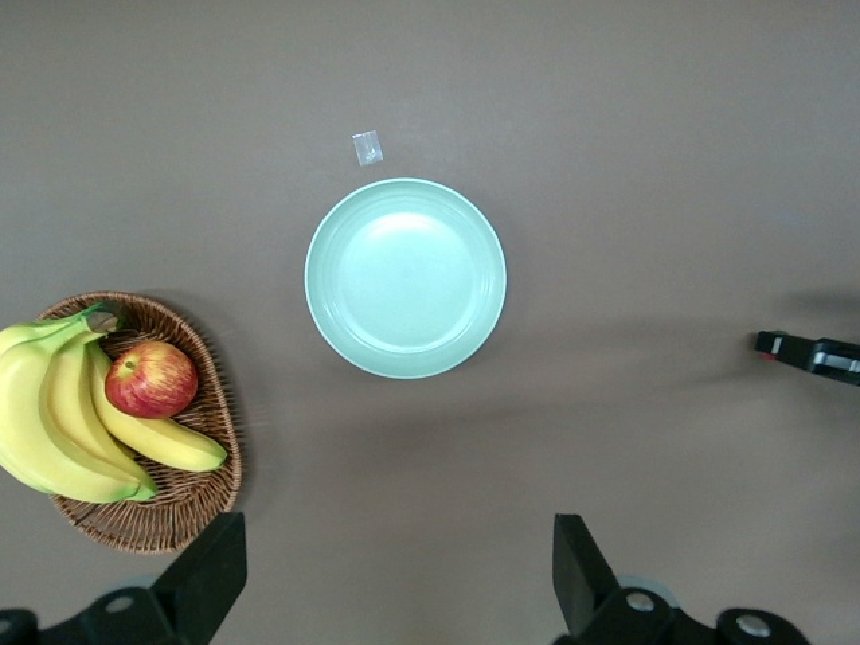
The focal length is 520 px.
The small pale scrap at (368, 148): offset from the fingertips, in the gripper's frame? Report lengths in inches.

left 2.2, up 8.2, forward 14.6

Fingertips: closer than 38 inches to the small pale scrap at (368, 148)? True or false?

True.

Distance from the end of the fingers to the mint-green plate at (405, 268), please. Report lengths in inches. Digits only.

15.2

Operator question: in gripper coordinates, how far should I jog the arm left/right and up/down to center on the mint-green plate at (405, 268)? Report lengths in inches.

left 0.8, up 3.6

